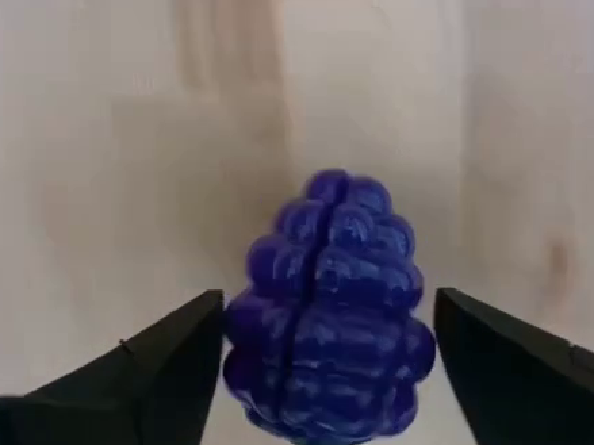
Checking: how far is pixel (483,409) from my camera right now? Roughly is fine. Approximately 8cm.
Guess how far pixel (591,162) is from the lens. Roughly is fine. Approximately 12cm.
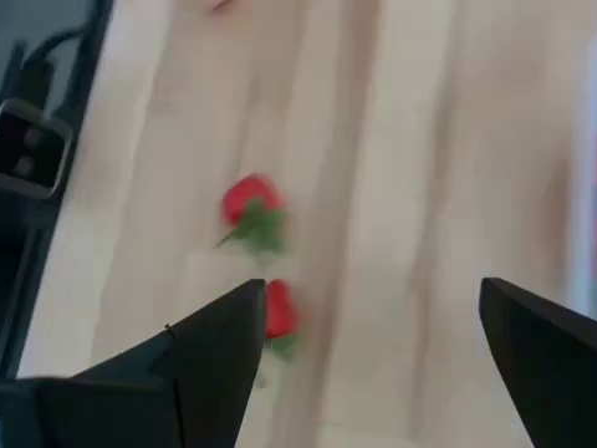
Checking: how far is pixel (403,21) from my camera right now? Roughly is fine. Approximately 23cm.
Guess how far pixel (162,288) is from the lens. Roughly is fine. Approximately 24cm.
